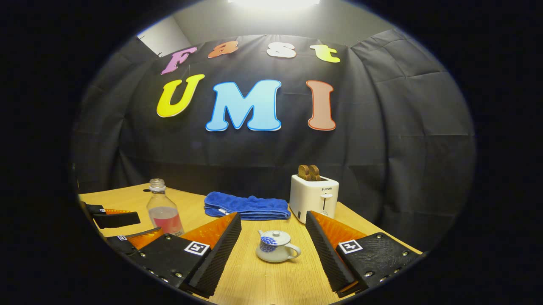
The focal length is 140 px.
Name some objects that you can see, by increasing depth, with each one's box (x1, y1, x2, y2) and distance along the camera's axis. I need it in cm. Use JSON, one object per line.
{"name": "white ceramic teapot", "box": [256, 230, 301, 262], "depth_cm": 20.0}
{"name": "white toaster", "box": [289, 175, 339, 224], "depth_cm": 36.8}
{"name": "blue towel", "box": [204, 191, 291, 220], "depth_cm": 44.3}
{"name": "yellow letter U", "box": [157, 74, 204, 117], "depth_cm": 55.9}
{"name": "blue letter M", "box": [206, 80, 281, 131], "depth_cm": 58.7}

